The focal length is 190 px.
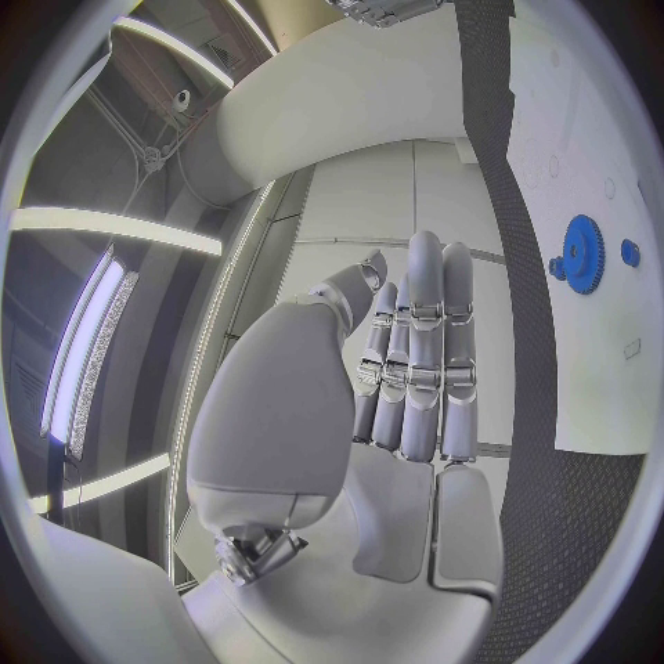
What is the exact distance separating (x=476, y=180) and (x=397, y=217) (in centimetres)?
70.2

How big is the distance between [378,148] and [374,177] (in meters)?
0.347

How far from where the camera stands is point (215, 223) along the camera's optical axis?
1.620 m

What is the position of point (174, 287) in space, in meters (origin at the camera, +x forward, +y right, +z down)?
(1.297, -1.422, -0.332)

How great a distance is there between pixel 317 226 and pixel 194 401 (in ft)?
5.036

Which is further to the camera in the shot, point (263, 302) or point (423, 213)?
point (263, 302)

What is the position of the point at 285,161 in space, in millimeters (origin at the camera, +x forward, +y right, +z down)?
(1229, -394, -1097)

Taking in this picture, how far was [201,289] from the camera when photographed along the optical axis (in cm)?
140.8

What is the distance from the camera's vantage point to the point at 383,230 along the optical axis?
1.104m

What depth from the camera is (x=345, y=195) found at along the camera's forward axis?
1.286m

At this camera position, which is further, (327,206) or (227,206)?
(227,206)

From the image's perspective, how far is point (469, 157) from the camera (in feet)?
3.042

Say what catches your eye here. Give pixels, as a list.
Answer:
- gear [581, 253]

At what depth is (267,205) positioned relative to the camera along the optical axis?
2057 millimetres

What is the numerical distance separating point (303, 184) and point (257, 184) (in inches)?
32.42

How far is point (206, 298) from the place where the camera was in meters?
1.342

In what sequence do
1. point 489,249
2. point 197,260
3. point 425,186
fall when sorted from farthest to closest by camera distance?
point 197,260 > point 425,186 > point 489,249

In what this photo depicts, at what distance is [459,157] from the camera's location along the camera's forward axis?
980mm
